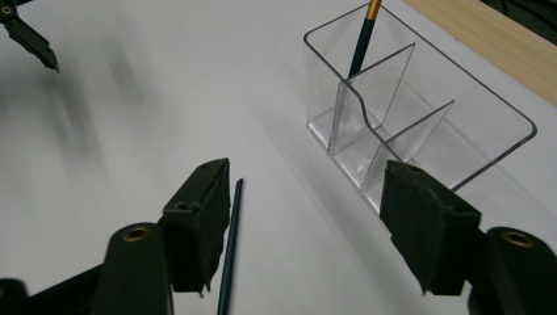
### Can you tell how far pixel x=237, y=42 is from the camera, in m?
0.344 meters

### I want to know how far pixel x=184, y=141 is from the camera. Measure in m.
0.286 meters

### Quick check: how far is pixel x=184, y=141 from pixel x=237, y=42, in m?
0.142 meters

### Depth to pixel x=80, y=125, please. Measure in m.
0.313 meters

### What's the depth to pixel x=267, y=290, in m?
0.212 meters

### Depth order question: does pixel x=281, y=218 come after pixel x=503, y=66 going away from the camera? Reply YES or NO.
NO

### So how far away from us is pixel x=527, y=15 in this picture, in m?
1.580 meters

### Estimate the distance that separates pixel x=503, y=66 and pixel x=527, y=15. Measure in m.
1.821 meters

